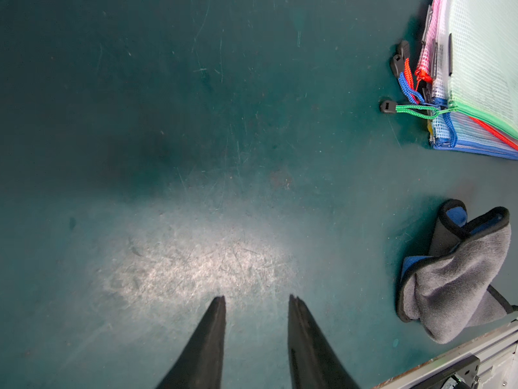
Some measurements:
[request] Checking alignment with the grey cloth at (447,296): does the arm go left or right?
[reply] right
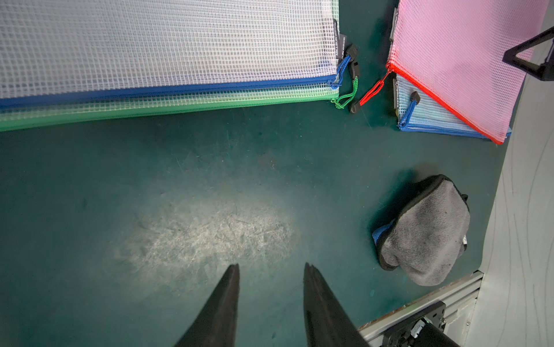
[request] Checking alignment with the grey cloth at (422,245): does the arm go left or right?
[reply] right
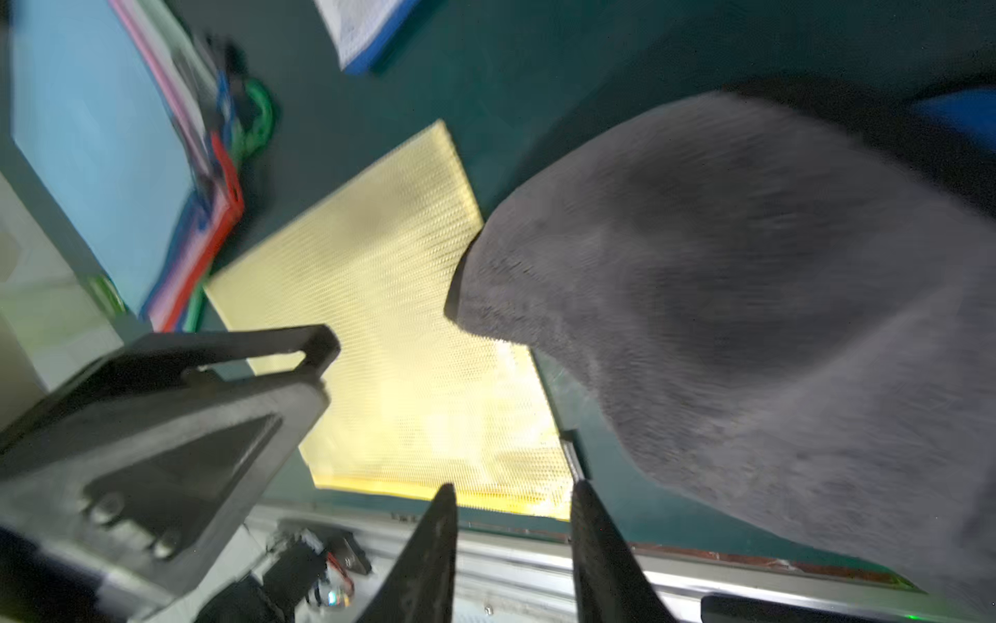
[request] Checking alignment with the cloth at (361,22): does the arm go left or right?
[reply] left
